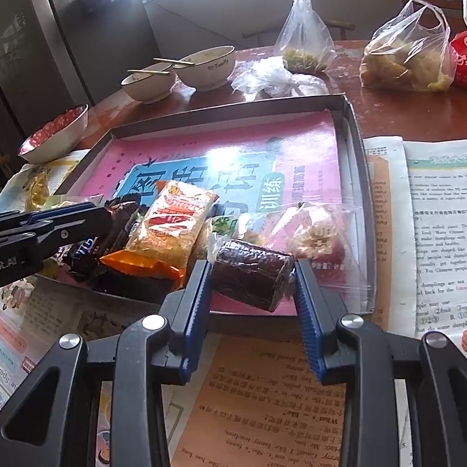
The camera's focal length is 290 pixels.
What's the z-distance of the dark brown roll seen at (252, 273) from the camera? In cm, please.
That's 10.9 centimetres.
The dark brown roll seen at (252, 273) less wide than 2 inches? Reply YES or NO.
YES
